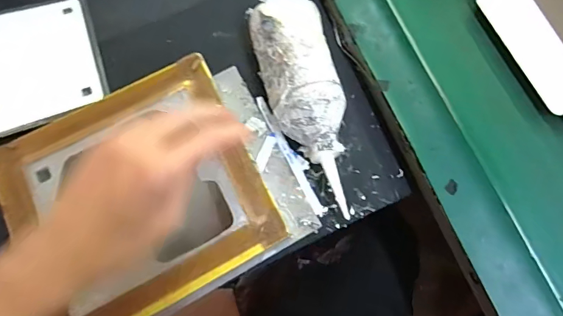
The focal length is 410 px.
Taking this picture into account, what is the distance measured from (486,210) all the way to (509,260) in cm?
4.9

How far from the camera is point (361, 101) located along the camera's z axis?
17.61 inches

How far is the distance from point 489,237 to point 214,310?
881 millimetres

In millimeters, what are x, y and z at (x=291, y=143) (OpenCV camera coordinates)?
(12, -16, 441)

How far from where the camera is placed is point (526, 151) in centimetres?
38.8

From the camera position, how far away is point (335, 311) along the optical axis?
0.556m

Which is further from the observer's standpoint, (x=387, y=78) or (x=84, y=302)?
(x=387, y=78)

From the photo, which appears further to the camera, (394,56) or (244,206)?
(394,56)

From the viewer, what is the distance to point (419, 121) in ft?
1.315

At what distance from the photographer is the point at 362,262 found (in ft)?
1.914

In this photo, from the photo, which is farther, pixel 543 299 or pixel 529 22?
pixel 529 22

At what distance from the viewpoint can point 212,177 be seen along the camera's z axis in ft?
1.249

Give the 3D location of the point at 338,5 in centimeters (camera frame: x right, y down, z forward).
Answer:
(6.5, -17.3, 44.8)

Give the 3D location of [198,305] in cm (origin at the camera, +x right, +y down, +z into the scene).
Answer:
(-20.0, 37.2, 112.2)

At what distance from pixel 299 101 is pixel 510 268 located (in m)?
0.253

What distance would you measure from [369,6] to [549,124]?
22.9cm

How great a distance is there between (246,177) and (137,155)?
4.77 inches

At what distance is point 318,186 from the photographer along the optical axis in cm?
42.7

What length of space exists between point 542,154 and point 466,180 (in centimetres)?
9.0

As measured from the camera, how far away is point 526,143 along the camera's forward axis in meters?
0.386

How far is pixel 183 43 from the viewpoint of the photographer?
0.483 m
